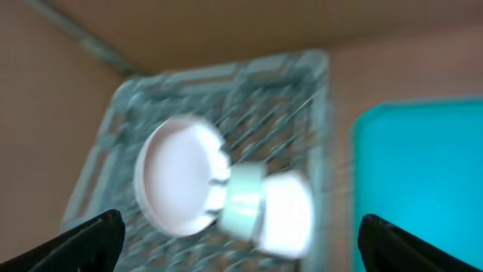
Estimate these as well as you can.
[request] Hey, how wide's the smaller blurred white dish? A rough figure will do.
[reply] 6 centimetres
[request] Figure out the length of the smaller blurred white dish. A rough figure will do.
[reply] 11 centimetres
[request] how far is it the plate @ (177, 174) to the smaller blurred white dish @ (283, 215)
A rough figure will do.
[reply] 19 centimetres
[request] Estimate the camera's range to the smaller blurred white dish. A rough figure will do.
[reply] 30 centimetres
